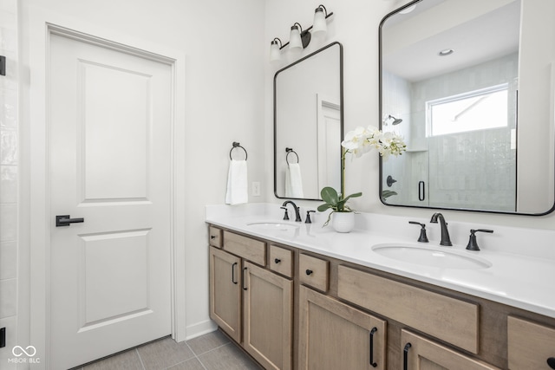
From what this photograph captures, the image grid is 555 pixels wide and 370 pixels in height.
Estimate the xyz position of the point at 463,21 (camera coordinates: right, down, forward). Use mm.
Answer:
(820, -722, 1212)

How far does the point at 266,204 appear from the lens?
2365 mm

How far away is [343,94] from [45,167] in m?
1.77

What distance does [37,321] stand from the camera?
149 centimetres

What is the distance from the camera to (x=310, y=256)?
1.20 meters

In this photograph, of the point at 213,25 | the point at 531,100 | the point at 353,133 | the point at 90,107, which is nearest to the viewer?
the point at 531,100

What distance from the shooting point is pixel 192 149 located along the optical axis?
2.00 meters

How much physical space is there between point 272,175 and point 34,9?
1747mm

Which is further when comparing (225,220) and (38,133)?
(225,220)

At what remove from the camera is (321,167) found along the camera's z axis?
1.87 m

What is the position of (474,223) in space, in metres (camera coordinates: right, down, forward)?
(0.85, 0.16, 1.18)

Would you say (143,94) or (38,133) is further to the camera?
(143,94)

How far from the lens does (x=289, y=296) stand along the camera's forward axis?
130 cm

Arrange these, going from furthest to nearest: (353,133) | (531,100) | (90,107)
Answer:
(90,107) → (353,133) → (531,100)

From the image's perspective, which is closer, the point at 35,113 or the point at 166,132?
the point at 35,113

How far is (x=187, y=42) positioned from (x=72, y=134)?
997 mm

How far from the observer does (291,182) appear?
2121 mm

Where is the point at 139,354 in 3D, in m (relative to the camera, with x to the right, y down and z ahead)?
(-0.90, 1.10, 1.78)

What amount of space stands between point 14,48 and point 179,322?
1.86m

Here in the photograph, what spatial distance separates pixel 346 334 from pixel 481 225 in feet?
2.37

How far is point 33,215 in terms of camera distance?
1.47 m

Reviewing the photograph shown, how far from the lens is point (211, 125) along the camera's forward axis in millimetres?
2096

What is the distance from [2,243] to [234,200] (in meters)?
1.29
